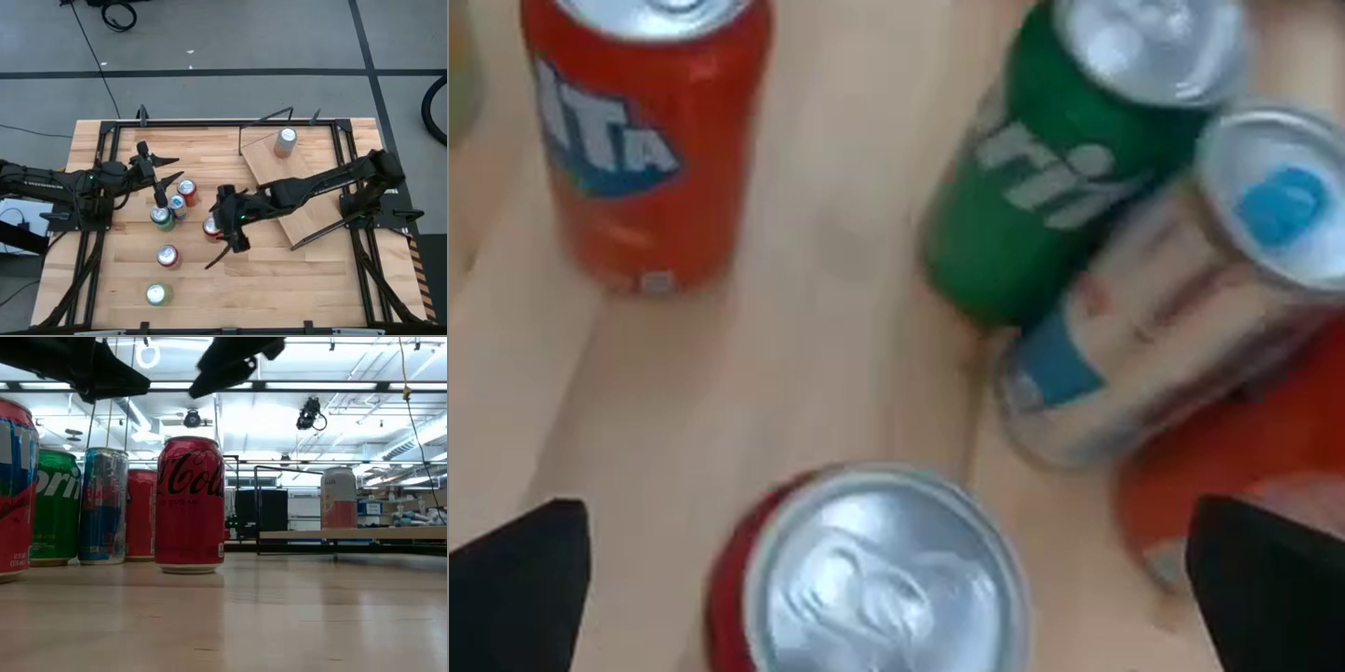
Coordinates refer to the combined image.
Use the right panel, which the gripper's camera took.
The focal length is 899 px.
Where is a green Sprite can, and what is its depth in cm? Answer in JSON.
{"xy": [1085, 108], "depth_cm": 23.2}
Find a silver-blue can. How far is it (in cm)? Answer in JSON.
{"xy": [1196, 288], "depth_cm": 21.7}
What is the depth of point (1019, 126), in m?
0.25
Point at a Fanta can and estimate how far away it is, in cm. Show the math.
Location: (644, 81)
Edges: (536, 89), (759, 89)
Span in pixels = 759 − 536 = 223 px
Physical span ≈ 5.7 cm
Distance = focal length × physical span ÷ span in pixels = 899 × 5.7 ÷ 223 = 23.0 cm
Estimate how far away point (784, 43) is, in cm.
37.0
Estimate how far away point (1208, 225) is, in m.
0.20
